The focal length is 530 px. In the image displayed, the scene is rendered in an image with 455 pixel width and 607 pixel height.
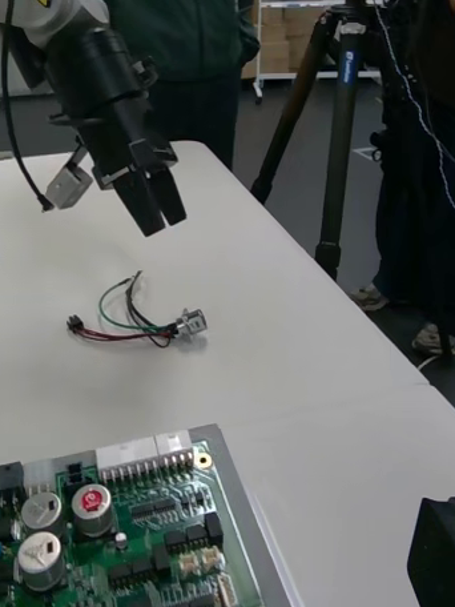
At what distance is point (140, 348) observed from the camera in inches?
22.99

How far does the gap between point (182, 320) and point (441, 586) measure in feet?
1.655

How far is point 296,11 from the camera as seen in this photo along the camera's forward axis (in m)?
4.341

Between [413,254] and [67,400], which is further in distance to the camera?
[413,254]

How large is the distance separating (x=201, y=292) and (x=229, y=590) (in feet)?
1.562

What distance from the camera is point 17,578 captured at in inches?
8.98

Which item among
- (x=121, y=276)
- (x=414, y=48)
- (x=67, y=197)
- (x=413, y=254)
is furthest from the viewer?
(x=413, y=254)

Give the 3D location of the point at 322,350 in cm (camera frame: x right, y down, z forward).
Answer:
(10.3, 5.0, 58.7)

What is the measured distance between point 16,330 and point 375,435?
0.407 m

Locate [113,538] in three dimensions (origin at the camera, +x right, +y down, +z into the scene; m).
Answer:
(-0.052, 0.107, 0.245)

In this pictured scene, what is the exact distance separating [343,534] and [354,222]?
2161mm

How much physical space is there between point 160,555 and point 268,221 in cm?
67.8

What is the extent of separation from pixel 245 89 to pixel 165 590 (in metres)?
4.936

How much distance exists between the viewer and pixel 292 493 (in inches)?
17.23

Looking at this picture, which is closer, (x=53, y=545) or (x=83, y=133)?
(x=53, y=545)

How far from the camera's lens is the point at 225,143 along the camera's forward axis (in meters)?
1.360

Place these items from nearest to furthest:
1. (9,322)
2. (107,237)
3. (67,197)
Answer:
(67,197) < (9,322) < (107,237)

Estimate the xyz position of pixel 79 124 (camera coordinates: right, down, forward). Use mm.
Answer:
(-142, -171, 479)

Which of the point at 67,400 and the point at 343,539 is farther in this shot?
the point at 67,400

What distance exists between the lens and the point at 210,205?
90.5 cm

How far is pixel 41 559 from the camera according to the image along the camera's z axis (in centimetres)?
22.0

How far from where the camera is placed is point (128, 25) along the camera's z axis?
3.504 feet

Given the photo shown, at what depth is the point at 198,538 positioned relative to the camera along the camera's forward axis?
243 mm
